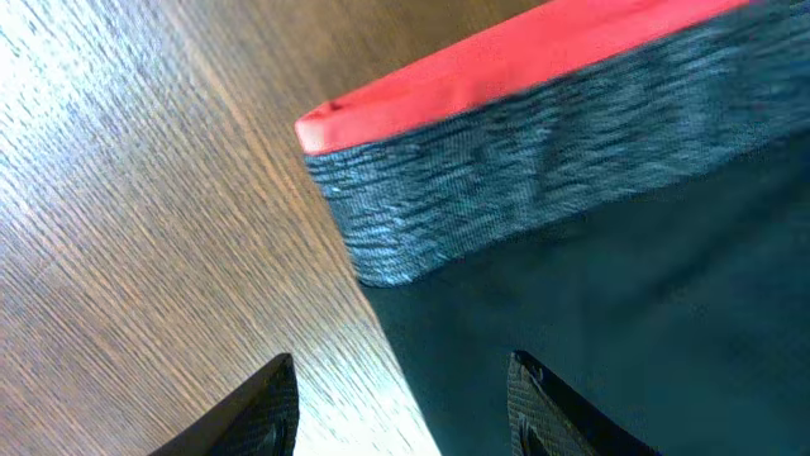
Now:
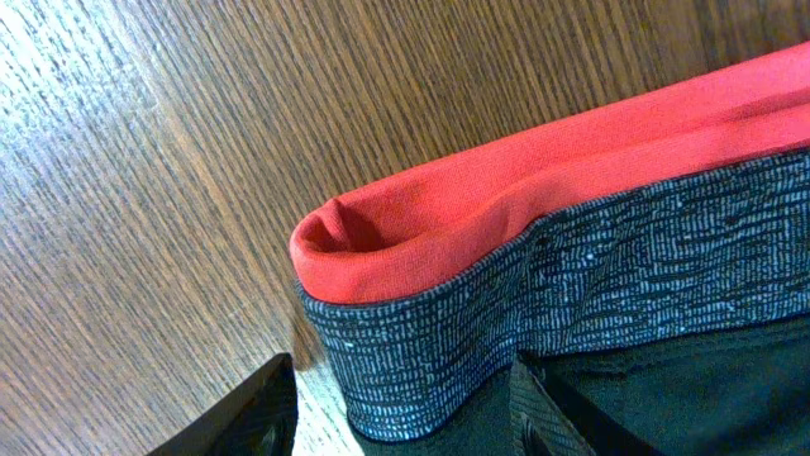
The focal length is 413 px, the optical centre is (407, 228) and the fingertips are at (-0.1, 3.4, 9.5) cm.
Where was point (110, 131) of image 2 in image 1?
[153, 70]
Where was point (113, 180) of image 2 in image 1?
[159, 110]
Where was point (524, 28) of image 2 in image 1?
out of view
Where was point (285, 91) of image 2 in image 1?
[283, 25]
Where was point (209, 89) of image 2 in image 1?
[224, 29]
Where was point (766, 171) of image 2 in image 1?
[665, 46]
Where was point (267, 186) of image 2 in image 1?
[276, 104]
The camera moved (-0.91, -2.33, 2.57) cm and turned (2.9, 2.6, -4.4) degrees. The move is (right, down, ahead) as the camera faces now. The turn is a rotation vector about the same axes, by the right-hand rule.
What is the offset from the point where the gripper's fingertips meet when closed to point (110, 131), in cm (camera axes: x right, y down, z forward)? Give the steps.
Same point in image 1: (153, 70)
Lens distortion: small
Corrected for the turn = (153, 70) rotated by (-2.9, -2.6, 4.4) degrees = (144, 70)
Shift in y = 70 - 131 = -61 px
Pixels from centre = 70 - 228 = -158 px
Depth = (focal length × move down - pixels from centre × move ahead) / shift = (413 × (-2.33) - (-158) × 2.57) / (-61) = (-962.29 - (-406.06)) / (-61) = -556.23 / (-61) = 9.1 cm
Right of the camera = (x - centre x) × depth / focal length = (110 - 407) × 9.1 / 413 = -6.5 cm
Down from the camera = (y - centre y) × depth / focal length = (131 - 228) × 9.1 / 413 = -2.1 cm
From the fingertips = (right, down, depth) - fingertips = (-6.5, -2.1, 9.1) - (-0.1, 3.4, 9.5) = (-6.4, -5.5, -0.4) cm
Is that point where the fingertips would close? no
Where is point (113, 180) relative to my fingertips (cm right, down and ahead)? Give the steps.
Same point in image 1: (159, 110)
Lens distortion: small
Corrected for the turn = (159, 110) rotated by (-2.9, -2.6, 4.4) degrees = (146, 110)
Shift in y = 110 - 180 = -70 px
Pixels from centre = 110 - 228 = -118 px
Depth = (focal length × move down - pixels from centre × move ahead) / shift = (413 × (-2.33) - (-118) × 2.57) / (-70) = (-962.29 - (-303.26)) / (-70) = -659.03 / (-70) = 9.4 cm
Right of the camera = (x - centre x) × depth / focal length = (113 - 407) × 9.4 / 413 = -6.7 cm
Down from the camera = (y - centre y) × depth / focal length = (180 - 228) × 9.4 / 413 = -1.1 cm
From the fingertips = (right, down, depth) - fingertips = (-6.7, -1.1, 9.4) - (-0.1, 3.4, 9.5) = (-6.6, -4.5, -0.1) cm
Is that point where the fingertips would close? no
